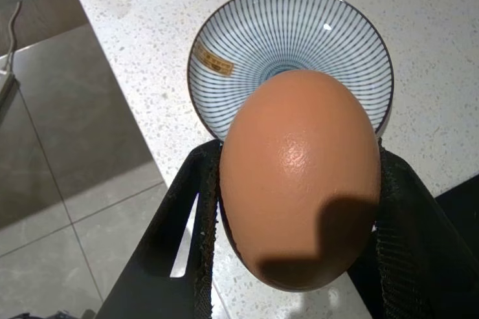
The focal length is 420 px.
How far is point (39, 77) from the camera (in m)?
1.333
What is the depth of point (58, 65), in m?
1.348
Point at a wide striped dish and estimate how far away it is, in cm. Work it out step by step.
Pixel: (285, 28)
Edge pixels: (188, 66), (388, 56)
Size in the image = sqrt((388 - 188)**2 + (66 - 56)**2) = 200 px
Physical size ~ 18.2 cm
Distance from the camera = focal length * physical size / size in the image = 420 * 18.2 / 200 = 38.2 cm
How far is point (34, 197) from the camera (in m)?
1.226
